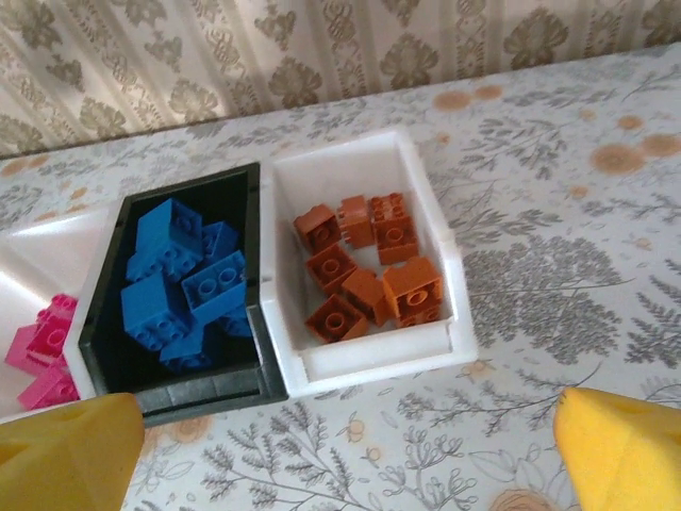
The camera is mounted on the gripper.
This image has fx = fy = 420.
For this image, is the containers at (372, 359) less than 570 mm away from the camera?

yes

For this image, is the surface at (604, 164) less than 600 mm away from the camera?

yes

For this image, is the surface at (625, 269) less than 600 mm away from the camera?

yes

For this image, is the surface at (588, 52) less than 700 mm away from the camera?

yes

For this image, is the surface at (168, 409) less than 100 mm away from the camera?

no

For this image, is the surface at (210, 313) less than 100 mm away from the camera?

no

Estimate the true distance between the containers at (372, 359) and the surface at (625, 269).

197 mm

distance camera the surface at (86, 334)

263 mm

